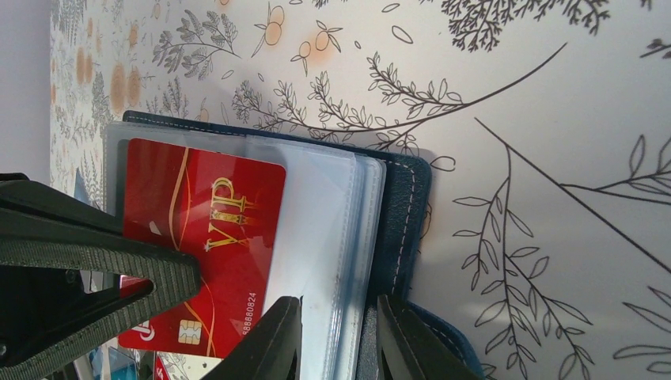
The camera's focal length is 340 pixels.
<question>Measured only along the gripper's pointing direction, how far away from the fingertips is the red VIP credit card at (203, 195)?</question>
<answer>~0.033 metres</answer>
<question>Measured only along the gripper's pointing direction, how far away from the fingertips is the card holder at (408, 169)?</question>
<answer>~0.016 metres</answer>
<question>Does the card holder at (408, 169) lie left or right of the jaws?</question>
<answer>Right</answer>
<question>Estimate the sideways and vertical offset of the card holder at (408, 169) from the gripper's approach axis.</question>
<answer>0.017 metres to the right and 0.037 metres up</answer>
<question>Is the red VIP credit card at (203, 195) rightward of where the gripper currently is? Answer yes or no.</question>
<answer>No</answer>
